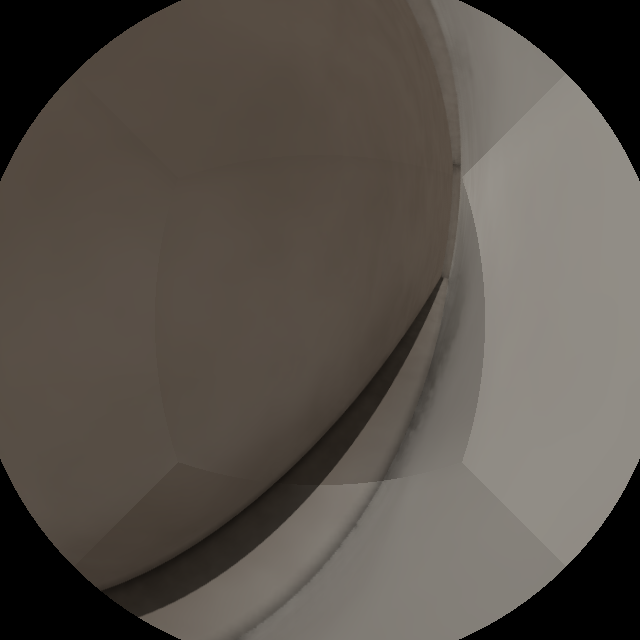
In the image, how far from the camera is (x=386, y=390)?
0.885 metres

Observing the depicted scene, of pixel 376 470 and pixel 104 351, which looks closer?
pixel 104 351

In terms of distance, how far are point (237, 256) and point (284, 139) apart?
16.9 cm

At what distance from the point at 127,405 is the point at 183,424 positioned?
82 mm

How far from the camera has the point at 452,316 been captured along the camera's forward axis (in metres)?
0.562

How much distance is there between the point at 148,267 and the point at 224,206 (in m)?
0.097

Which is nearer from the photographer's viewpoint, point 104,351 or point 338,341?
point 104,351

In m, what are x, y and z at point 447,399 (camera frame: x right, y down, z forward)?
(0.152, 0.095, 0.206)

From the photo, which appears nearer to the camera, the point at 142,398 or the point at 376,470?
the point at 142,398

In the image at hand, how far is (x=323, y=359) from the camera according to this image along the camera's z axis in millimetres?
465

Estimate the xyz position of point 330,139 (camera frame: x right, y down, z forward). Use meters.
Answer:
(0.018, -0.302, 0.260)

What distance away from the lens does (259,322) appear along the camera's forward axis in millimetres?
274

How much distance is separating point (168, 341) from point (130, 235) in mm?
108

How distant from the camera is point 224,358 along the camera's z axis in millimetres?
239

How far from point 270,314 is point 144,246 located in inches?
7.38

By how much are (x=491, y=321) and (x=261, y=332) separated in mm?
267

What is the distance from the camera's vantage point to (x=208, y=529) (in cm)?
26.1

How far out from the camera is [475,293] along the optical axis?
23.5 cm

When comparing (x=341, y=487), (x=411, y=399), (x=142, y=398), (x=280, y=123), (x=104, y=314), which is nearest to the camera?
(x=104, y=314)

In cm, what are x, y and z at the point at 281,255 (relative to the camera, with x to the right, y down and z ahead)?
(-5.2, -8.7, 27.0)

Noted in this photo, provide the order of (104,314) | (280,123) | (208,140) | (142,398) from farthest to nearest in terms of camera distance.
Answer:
1. (280,123)
2. (142,398)
3. (208,140)
4. (104,314)

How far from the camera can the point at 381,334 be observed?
2.784 ft

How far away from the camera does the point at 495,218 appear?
0.502 feet
